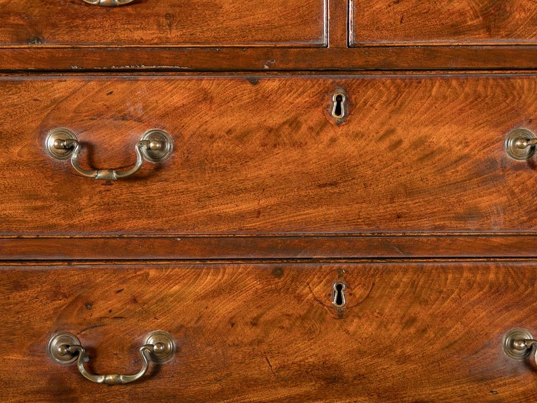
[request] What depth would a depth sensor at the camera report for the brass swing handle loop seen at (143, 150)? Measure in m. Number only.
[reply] 1.096
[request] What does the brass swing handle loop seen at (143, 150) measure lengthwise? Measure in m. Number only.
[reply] 0.133
